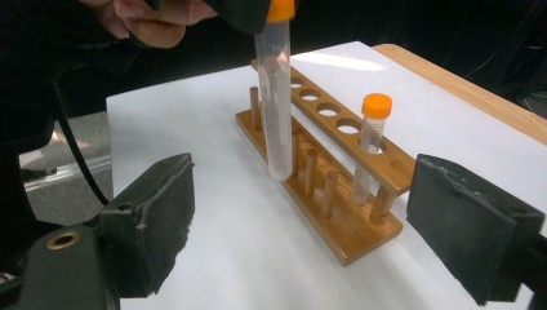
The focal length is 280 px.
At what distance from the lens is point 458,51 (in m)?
1.319

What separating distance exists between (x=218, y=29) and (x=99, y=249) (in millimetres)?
1195

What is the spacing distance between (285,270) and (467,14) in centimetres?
147.9

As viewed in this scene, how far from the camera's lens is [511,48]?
4.078 ft

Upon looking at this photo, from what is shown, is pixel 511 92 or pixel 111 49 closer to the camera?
pixel 111 49

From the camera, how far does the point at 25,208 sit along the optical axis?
0.364 metres

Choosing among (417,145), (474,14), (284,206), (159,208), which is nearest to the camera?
(159,208)

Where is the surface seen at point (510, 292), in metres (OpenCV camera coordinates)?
(0.054, 0.032, 0.064)

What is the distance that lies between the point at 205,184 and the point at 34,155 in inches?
57.55

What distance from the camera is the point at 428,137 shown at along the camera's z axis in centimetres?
36.8

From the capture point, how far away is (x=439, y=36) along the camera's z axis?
1.343 meters

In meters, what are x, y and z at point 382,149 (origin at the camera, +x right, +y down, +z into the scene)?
(0.092, -0.005, 0.236)

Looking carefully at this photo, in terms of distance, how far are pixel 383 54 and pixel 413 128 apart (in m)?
0.278

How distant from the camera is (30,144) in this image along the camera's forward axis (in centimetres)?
33.2

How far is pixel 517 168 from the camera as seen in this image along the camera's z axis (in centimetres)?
32.4

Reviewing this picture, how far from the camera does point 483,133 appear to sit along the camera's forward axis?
37.1cm

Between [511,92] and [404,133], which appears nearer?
[404,133]

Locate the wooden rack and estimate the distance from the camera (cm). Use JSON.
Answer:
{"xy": [336, 213], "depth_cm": 26.7}
